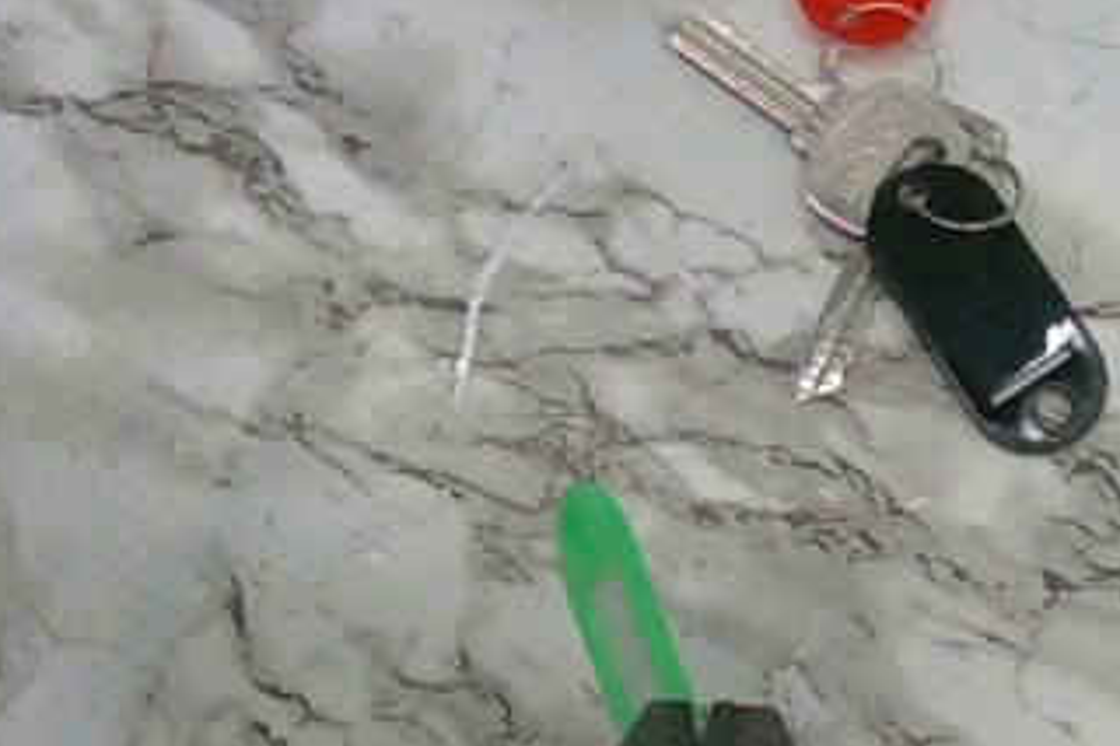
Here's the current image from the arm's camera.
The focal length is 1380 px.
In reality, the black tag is 2.1 centimeters wide.
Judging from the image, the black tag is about 4.9 centimeters long.
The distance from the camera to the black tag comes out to 21.0 centimeters.
